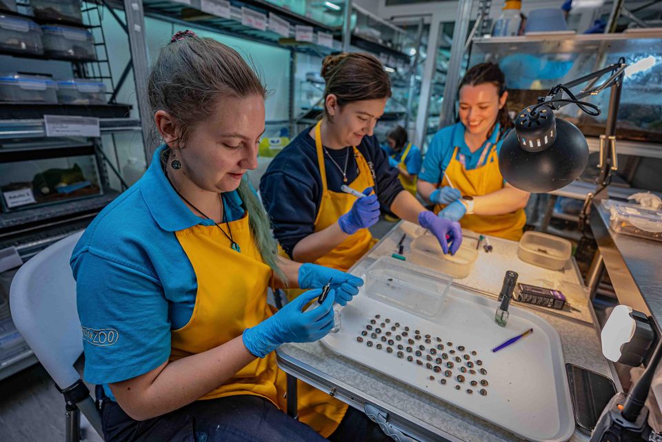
- The black desk lamp is how far from the camera? Answer in m.
- Roughly 0.645 meters
- Estimate depth: the blue latex glove @ (292, 324). Answer in m.
- Roughly 0.630 meters
- Point (556, 168) and the blue latex glove @ (292, 324): distance? Answer in m.
- Roughly 0.521 meters
- dist point (199, 332) to the clear plastic container @ (407, 286)? Answer in m.
- Roughly 0.428 meters
- Range to point (3, 353)? Answer in m.
- Roughly 1.157 meters
- Let me check the distance from the black desk lamp @ (556, 137) to point (3, 353). Answer in m.
- Roughly 1.579 meters
- Give me the range from the camera to the clear plastic container @ (407, 286). Answer in m.
- Roughly 0.818 meters
- How far does point (199, 332) lie from the point of view of this shot? Answer in m.
- Roughly 0.659 meters
